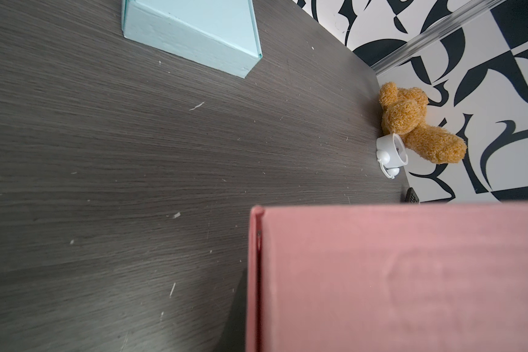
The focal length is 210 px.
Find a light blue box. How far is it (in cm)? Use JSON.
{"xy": [197, 23], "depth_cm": 21.7}
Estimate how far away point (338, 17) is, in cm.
58.2
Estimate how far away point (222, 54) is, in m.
0.252
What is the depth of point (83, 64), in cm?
17.8
